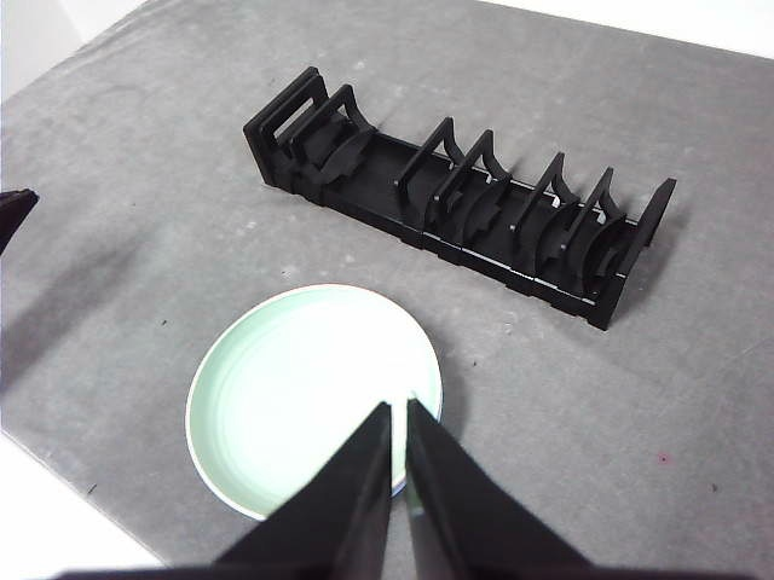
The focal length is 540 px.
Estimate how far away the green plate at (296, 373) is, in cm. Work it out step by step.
Actual span ≈ 20.4 cm
Opposite edges: (186, 422), (439, 372)
Apparent span = sqrt((439 - 186)^2 + (422 - 372)^2) = 258 px
Distance from the camera = focal length * actual span / apparent span = 540 * 20.4 / 258 = 42.7 cm
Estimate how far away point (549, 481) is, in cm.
40.9
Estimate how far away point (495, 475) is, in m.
0.416
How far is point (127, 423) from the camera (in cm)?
47.4
